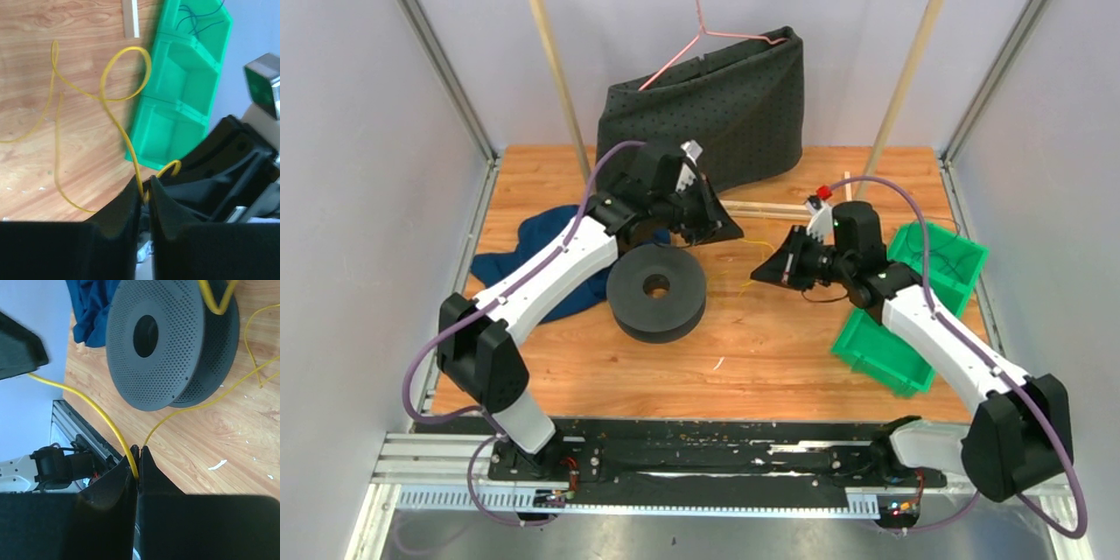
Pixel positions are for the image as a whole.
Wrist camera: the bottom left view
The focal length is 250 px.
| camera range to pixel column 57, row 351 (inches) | 30.0 |
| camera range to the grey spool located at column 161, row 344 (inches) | 12.1 |
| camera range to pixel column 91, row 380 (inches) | 24.1 |
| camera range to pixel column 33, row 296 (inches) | 26.2 |
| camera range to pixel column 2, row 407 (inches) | 29.3 |
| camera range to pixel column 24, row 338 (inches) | 4.3 |
